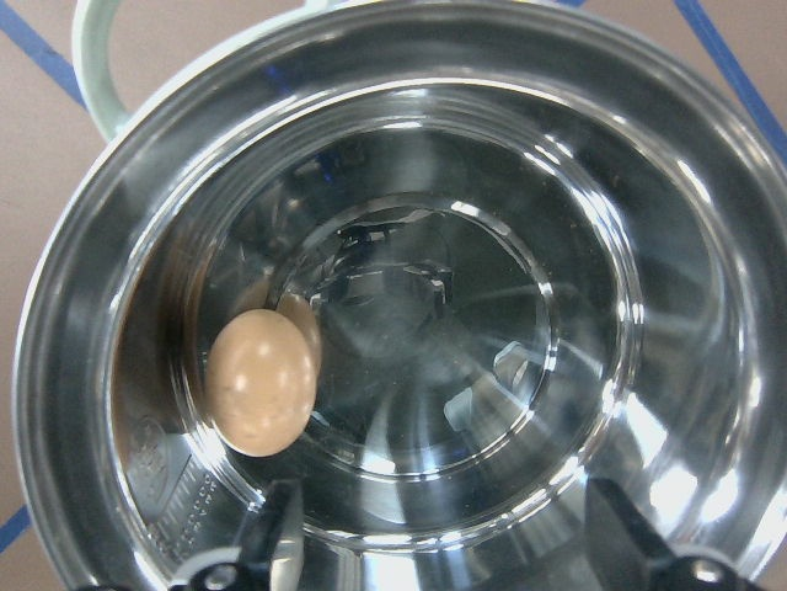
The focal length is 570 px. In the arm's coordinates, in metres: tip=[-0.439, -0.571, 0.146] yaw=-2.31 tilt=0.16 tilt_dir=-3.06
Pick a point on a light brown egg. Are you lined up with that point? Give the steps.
Light brown egg: at (261, 383)
Spot straight below the gripper: (394, 367)
Offset right in the image ≈ -0.057 m
Offset up in the image ≈ 0.009 m (as if seen from straight overhead; perspective puts the point's pixel below the landing spot)
Image right, in the arm's axes = (cos(yaw), sin(yaw)) = (cos(-2.31), sin(-2.31)) = (-0.674, -0.739)
Image up, in the arm's axes = (-sin(yaw), cos(yaw)) = (0.739, -0.674)
Move = offset right · image right + offset up · image up = -0.057 · (-0.674, -0.739) + 0.009 · (0.739, -0.674) = (0.045, 0.036) m
New position = tip + move = (-0.439, -0.571) + (0.045, 0.036) = (-0.394, -0.535) m
Length of the move = √(0.045² + 0.036²) = 0.058 m
Lined up (within 0.02 m)? 0.058 ≥ 0.02, so no
